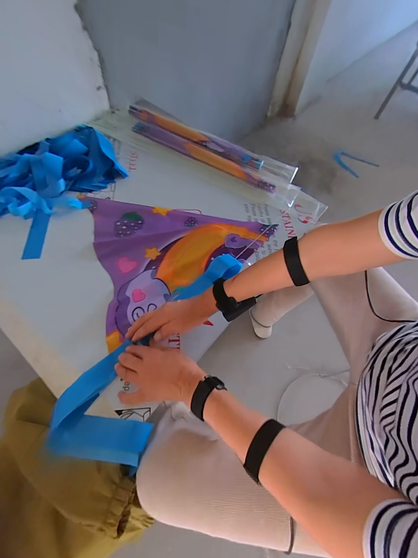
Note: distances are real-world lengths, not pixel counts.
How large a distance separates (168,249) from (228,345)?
556 millimetres

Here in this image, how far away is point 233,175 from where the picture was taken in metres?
0.717

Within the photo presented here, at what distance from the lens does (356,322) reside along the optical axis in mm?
483

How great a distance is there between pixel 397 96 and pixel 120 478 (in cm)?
256.8

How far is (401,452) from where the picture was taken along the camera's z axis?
22.8cm

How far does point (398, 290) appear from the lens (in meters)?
0.483

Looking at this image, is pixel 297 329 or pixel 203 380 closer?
pixel 203 380

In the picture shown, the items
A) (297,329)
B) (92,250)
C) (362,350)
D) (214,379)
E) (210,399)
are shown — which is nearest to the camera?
(210,399)

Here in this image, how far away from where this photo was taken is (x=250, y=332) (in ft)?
3.220

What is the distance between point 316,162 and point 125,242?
1.339 metres

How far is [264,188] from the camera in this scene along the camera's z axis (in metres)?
0.697

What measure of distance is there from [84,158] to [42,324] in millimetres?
479

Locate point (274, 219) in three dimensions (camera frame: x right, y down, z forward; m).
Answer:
(0.177, -0.161, 0.651)

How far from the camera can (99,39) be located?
0.789 m

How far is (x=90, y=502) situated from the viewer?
1.264 ft

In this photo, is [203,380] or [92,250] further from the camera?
[92,250]

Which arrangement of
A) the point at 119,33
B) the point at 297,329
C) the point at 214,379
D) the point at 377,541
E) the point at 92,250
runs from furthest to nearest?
the point at 297,329 > the point at 119,33 > the point at 92,250 > the point at 214,379 > the point at 377,541

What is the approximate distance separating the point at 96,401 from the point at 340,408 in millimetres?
426

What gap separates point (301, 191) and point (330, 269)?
44.7 cm

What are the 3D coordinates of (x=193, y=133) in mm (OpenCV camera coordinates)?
(-53, -479, 794)

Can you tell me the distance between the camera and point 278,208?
2.190ft

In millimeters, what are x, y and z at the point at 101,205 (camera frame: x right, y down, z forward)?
(-284, -195, 637)

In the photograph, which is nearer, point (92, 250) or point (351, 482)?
point (351, 482)
